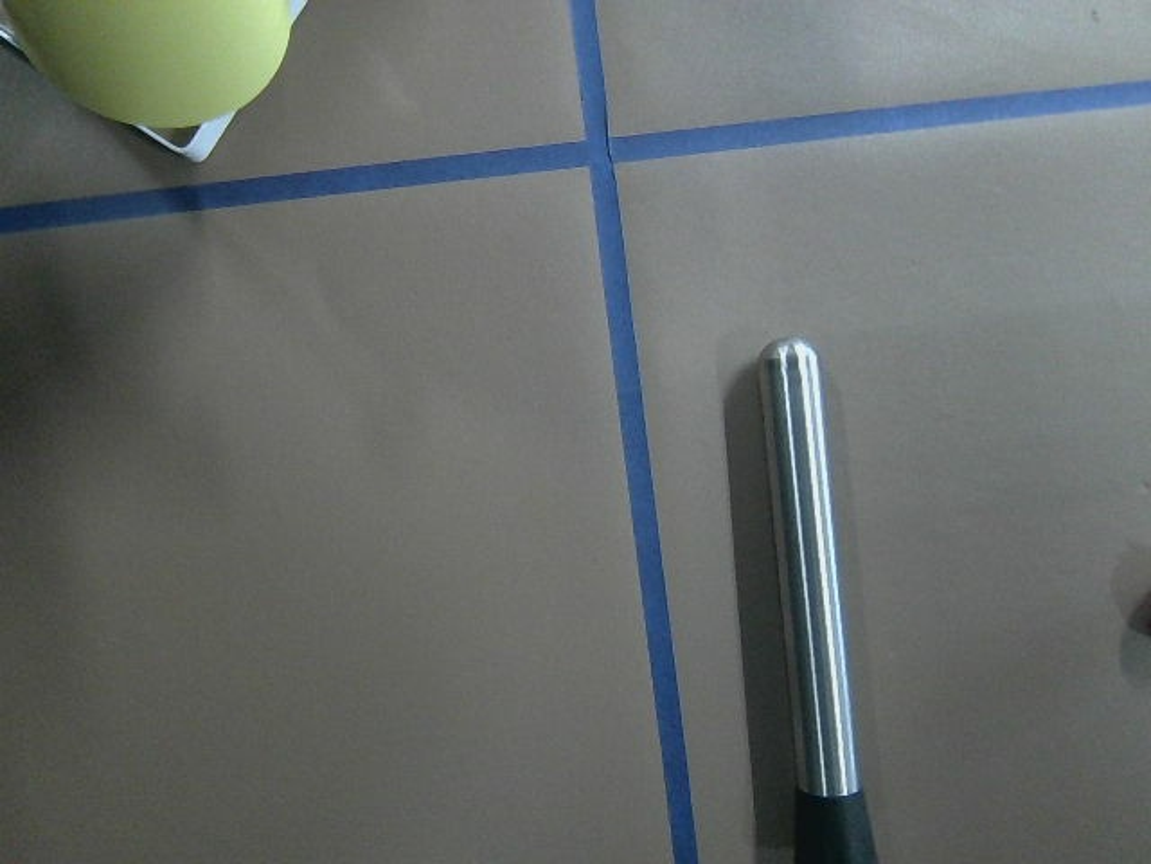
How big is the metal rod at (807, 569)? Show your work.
Actual span ~ 17.4 cm
Endpoints: (785, 341), (830, 796)
Span in pixels = sqrt((830 - 785)**2 + (796 - 341)**2) = 457 px
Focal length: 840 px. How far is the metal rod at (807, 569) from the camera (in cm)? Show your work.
Distance from the camera = focal length * actual span / span in pixels = 840 * 17.4 / 457 = 32.0 cm
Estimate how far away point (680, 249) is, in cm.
32.9
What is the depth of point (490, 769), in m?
0.331
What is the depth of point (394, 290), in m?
0.323
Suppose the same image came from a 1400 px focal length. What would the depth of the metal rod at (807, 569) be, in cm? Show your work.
Distance from the camera = focal length * actual span / span in pixels = 1400 * 17.4 / 457 = 53.3 cm
